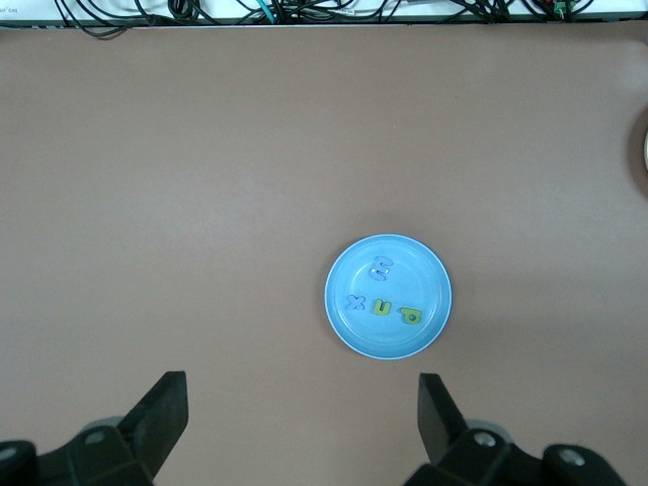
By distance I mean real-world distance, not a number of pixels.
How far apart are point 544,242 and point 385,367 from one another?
331mm

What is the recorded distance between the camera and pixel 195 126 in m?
0.659

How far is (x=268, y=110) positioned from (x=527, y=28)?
0.444m

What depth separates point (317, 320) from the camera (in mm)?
653

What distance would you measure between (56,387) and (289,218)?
0.498 metres

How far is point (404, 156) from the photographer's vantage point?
2.119 feet

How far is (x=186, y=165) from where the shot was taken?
2.166ft

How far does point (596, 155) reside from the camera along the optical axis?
63.3 cm

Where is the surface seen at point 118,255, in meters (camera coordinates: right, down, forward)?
(-0.355, 0.014, 0.666)

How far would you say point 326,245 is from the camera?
652 mm

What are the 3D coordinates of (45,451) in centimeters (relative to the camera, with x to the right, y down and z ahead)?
(-48.7, 35.2, 67.2)

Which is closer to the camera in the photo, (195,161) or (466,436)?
(466,436)

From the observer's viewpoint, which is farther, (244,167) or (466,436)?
(244,167)

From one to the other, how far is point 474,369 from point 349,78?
1.713 ft

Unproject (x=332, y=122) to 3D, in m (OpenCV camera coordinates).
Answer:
(0.009, -0.208, 0.650)

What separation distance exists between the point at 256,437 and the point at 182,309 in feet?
0.821

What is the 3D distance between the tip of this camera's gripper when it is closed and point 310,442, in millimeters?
557

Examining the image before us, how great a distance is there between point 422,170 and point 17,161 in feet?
2.268

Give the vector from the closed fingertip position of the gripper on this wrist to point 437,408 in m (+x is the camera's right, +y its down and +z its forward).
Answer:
(0.045, -0.012, -0.042)

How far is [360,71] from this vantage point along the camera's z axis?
64.8cm

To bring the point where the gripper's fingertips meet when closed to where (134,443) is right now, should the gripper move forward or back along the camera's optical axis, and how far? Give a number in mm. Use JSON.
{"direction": "back", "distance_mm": 52}

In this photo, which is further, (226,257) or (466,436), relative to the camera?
(226,257)

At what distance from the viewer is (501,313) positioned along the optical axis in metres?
0.640

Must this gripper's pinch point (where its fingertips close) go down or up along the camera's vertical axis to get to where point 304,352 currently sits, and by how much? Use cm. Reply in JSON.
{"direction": "down", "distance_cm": 11.4}

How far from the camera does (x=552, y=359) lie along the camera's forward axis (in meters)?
0.638
